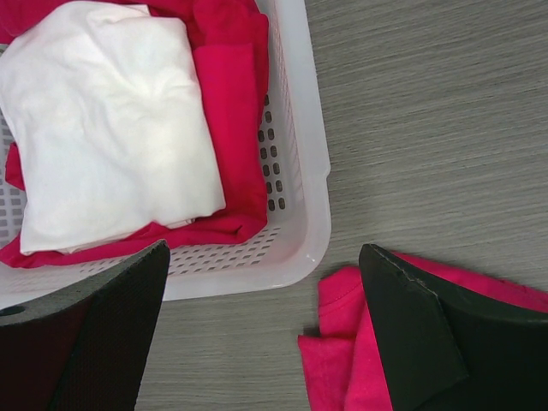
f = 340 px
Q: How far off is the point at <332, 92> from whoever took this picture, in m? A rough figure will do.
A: about 0.29 m
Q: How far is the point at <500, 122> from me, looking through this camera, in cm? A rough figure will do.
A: about 26 cm
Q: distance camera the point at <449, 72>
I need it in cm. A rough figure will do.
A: about 27 cm
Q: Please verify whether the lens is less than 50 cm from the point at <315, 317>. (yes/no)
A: yes
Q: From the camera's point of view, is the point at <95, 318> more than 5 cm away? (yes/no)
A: yes
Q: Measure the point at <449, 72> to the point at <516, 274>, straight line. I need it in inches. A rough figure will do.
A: about 7 in
